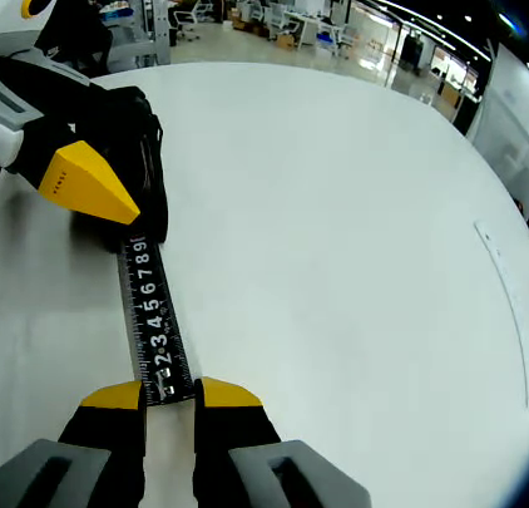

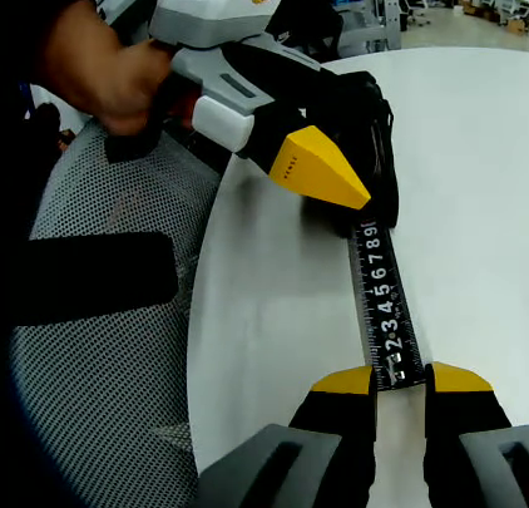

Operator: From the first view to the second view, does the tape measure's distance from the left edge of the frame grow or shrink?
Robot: grow
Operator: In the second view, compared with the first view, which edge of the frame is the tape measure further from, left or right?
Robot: left
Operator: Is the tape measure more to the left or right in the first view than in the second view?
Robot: left
